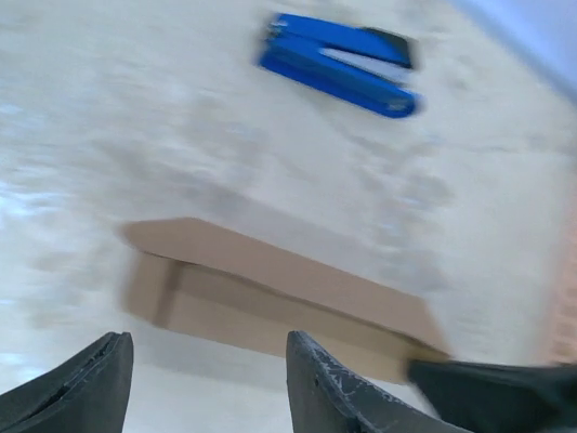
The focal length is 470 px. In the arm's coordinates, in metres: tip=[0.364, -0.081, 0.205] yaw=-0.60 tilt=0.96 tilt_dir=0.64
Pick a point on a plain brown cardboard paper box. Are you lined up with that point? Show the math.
Plain brown cardboard paper box: at (223, 288)
Spot straight below the gripper: (102, 312)
Error right in the picture ≈ 0.043 m
Error up in the picture ≈ 0.017 m
Picture right, in the arm's axes = (cos(yaw), sin(yaw)) = (cos(-0.60), sin(-0.60)) = (0.825, -0.565)
Picture up, in the arm's axes = (-sin(yaw), cos(yaw)) = (0.565, 0.825)
Move = error right × picture right + error up × picture up = 0.043 × (0.825, -0.565) + 0.017 × (0.565, 0.825) = (0.045, -0.010) m
Target = tip + move = (0.364, -0.081) + (0.045, -0.010) = (0.409, -0.091) m
Length of the move = √(0.045² + (-0.010)²) = 0.046 m
Lined up (within 0.02 m)? 0.046 ≥ 0.02, so no
